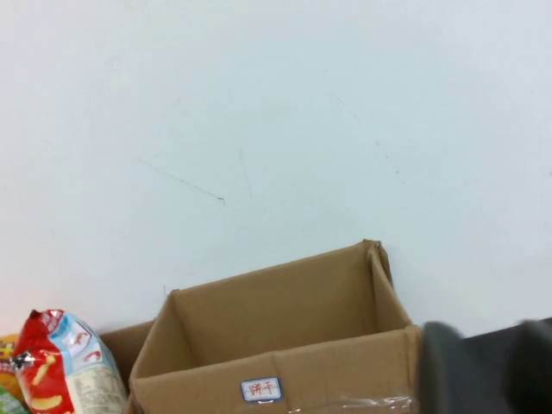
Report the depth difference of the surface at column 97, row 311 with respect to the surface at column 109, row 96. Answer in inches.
Depth-wise, the surface at column 97, row 311 exceeds the surface at column 109, row 96 by 4.8 inches.
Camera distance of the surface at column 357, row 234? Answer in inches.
Seen from the camera, the surface at column 357, row 234 lies at a depth of 27.0 inches.
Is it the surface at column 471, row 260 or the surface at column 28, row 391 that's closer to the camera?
Between the surface at column 471, row 260 and the surface at column 28, row 391, the one more in the foreground is the surface at column 28, row 391.
